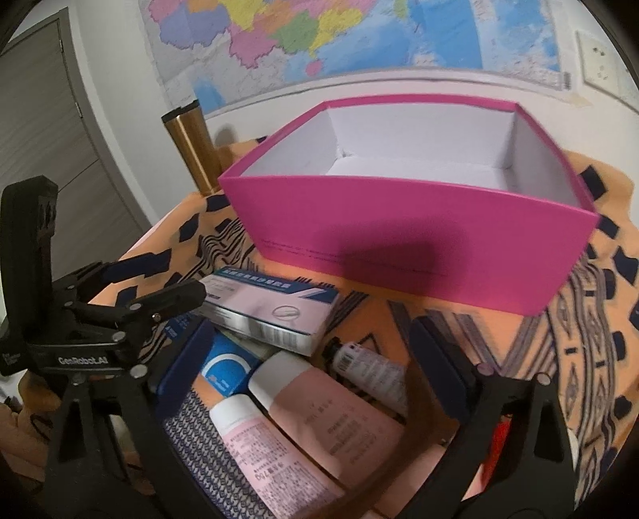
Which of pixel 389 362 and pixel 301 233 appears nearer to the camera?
pixel 389 362

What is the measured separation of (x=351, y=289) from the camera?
0.210 metres

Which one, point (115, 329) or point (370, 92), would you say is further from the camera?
point (370, 92)

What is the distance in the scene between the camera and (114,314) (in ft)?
0.306

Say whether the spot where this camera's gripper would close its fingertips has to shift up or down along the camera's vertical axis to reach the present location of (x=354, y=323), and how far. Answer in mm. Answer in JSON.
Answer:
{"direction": "down", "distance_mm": 21}

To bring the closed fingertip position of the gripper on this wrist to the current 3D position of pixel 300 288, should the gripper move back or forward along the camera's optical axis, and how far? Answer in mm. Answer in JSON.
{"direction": "forward", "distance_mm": 67}

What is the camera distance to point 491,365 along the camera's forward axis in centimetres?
12.2

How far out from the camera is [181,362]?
0.266ft

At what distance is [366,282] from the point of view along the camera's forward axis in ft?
0.677

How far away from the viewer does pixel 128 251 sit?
15.15 inches

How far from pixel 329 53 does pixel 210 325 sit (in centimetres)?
41.1

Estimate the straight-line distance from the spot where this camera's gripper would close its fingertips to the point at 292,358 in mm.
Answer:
40

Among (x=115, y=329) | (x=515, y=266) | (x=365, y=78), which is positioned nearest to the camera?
(x=115, y=329)

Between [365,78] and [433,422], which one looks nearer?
[433,422]

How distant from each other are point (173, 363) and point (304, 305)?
10.6 cm

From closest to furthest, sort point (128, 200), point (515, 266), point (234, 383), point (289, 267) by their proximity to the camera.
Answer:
1. point (515, 266)
2. point (234, 383)
3. point (289, 267)
4. point (128, 200)

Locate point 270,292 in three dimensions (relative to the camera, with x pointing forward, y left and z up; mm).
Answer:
(187, 30, -32)

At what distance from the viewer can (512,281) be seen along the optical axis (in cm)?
12.2

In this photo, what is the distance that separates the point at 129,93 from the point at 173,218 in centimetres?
70.5

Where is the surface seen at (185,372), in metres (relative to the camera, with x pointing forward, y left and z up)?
(0.082, 0.050, -0.049)

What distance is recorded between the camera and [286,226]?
0.666ft

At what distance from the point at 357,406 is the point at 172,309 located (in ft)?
0.386

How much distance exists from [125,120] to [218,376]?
1.184m

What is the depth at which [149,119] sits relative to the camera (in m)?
0.659

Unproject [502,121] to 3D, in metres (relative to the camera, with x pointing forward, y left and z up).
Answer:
(0.212, -0.250, 0.167)

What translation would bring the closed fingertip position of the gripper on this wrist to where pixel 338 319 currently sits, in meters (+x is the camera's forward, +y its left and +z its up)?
(0.062, -0.022, -0.019)

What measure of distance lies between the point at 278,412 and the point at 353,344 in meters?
0.065
